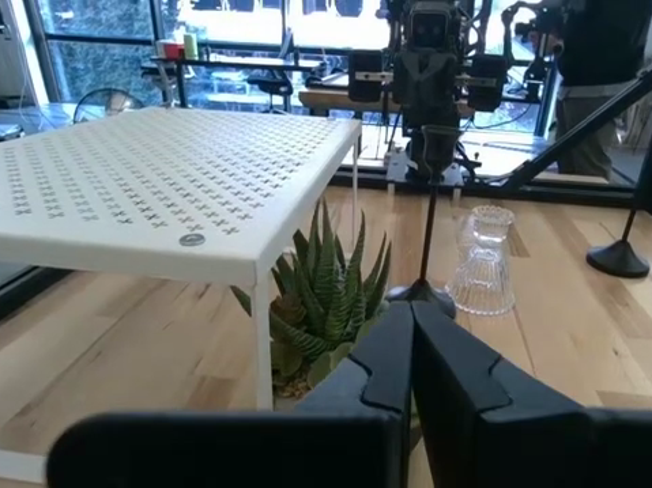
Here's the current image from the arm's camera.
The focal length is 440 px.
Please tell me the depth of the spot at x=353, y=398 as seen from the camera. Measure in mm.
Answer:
61 mm
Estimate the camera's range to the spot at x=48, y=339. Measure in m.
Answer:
0.420 m
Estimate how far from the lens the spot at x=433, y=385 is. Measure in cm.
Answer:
7.8 cm
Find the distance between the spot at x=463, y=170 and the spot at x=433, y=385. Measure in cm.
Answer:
80.3 cm
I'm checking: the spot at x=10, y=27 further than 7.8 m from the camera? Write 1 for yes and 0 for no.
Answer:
0
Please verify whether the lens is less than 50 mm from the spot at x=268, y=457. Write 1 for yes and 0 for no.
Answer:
1
